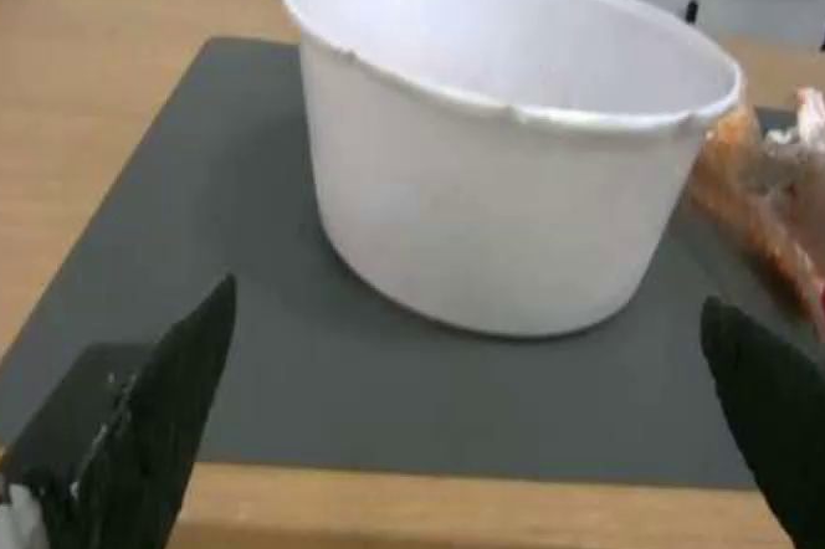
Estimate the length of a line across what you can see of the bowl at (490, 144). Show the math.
Physical size ≈ 17.6 cm
Edge pixels: (302, 82), (675, 206)
Size in pixels = √((675 − 302)² + (206 − 82)²) = 393 px
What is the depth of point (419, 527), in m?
0.21
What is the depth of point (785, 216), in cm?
40.5
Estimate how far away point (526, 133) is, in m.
0.23
